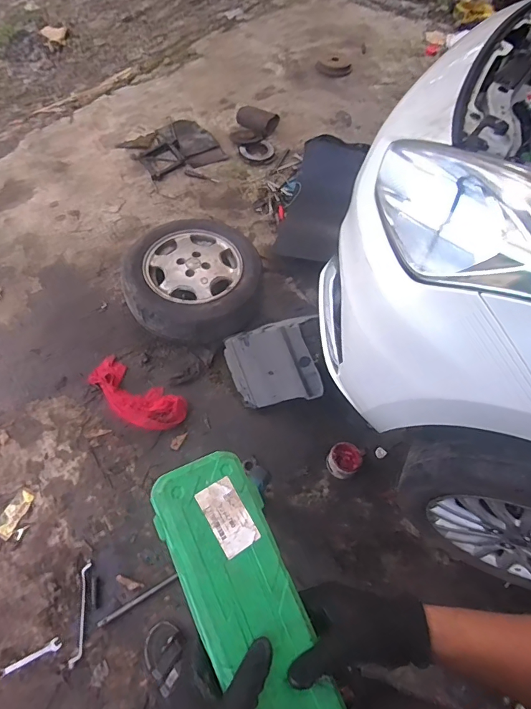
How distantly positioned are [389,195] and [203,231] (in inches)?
39.83

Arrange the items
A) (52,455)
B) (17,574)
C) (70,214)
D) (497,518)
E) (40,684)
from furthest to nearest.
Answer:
(70,214) → (52,455) → (17,574) → (40,684) → (497,518)

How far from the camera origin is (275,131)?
2.374 meters

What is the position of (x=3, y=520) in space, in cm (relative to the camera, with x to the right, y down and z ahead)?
(-79.1, 50.0, 126.9)

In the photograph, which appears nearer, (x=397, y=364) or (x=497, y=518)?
(x=397, y=364)

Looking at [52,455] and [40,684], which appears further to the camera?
[52,455]

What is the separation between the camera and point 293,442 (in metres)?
1.495

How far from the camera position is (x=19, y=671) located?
108.5 centimetres

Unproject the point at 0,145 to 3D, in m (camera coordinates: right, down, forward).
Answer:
(-1.371, -1.081, 2.173)

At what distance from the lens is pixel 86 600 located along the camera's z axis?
117.7cm

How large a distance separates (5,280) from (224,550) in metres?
1.747

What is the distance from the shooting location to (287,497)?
1389 millimetres

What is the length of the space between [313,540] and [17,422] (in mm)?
1058

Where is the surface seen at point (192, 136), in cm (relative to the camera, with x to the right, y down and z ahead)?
(-39.4, -116.8, 226.1)

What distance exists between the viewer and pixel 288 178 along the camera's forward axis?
210.5 cm

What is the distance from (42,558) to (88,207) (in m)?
1.496

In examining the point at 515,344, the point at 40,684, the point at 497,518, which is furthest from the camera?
the point at 40,684

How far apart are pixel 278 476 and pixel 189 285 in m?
0.773

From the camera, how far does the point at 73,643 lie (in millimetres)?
1123

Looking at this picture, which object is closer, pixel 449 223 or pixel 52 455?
pixel 449 223

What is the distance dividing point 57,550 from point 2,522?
0.191 m

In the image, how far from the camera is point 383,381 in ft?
2.794

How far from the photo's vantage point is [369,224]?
2.813 feet
